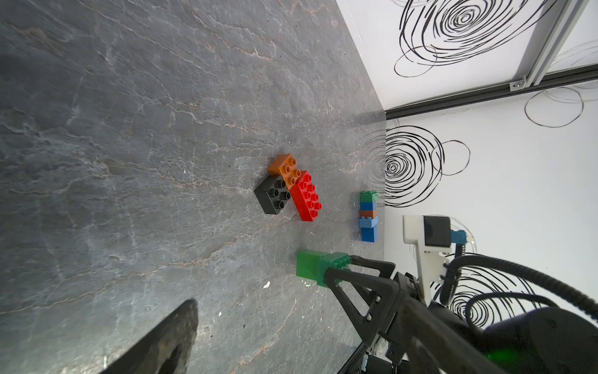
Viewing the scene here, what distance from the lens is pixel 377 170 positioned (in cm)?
72.0

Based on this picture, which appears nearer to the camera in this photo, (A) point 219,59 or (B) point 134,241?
(B) point 134,241

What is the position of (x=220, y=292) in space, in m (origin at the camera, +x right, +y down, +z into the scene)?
(-0.072, 0.091, 0.196)

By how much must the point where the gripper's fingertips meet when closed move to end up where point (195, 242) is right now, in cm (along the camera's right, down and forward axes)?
(-8.6, -0.9, 8.2)

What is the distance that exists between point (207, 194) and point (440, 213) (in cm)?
81.3

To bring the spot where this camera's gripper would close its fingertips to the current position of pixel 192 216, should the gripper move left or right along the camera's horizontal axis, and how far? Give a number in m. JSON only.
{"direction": "left", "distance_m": 0.088}

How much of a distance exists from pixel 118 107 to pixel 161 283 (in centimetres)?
11.8

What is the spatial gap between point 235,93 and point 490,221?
838mm

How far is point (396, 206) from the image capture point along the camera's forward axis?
0.823m

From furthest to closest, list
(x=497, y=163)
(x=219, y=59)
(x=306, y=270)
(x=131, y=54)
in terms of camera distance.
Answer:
(x=497, y=163) → (x=306, y=270) → (x=219, y=59) → (x=131, y=54)

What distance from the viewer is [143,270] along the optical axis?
5.74 inches

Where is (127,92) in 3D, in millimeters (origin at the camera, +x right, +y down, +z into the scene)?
(-114, -61, 140)

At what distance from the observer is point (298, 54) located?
1.036ft

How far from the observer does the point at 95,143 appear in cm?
12.7

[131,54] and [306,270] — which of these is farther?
[306,270]

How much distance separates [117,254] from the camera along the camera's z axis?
13.4 centimetres

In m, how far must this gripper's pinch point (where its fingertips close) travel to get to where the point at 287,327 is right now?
0.222

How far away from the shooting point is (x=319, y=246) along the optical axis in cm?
35.7

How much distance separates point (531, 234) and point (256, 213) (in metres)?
0.832

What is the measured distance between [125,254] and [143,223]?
0.066 ft

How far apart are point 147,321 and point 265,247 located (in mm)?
125

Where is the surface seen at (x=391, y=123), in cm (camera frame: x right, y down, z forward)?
(40.2, -25.8, 88.4)

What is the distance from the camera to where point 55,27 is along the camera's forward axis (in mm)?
114

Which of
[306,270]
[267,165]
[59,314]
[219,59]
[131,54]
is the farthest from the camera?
[306,270]

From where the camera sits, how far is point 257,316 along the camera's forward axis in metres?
0.236

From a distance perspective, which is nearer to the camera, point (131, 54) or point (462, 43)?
point (131, 54)

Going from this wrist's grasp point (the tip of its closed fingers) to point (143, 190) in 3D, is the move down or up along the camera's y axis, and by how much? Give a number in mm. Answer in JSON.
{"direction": "up", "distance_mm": 49}
